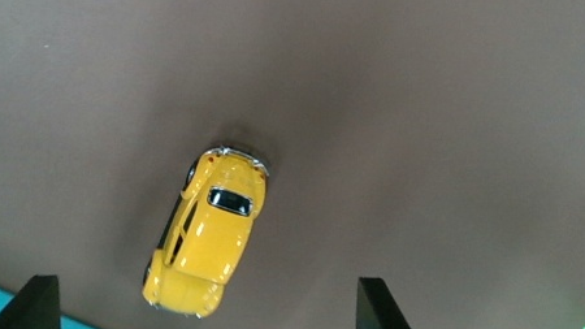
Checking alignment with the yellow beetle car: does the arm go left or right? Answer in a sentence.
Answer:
Relative to the end effector, the yellow beetle car falls on the left.
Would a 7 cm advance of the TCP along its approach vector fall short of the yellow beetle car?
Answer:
Yep
